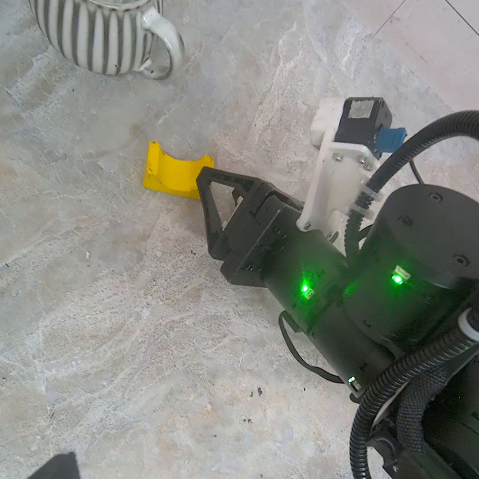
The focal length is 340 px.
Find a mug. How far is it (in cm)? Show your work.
Pixel: (120, 13)
Edge pixels: (35, 16), (163, 16)
Span in pixels = 163 - 35 = 128 px
Actual span ≈ 9.5 cm
Depth = focal length × actual span / span in pixels = 340 × 9.5 / 128 = 25.2 cm
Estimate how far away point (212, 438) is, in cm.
29.2
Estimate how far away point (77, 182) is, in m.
0.285
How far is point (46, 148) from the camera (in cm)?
28.0
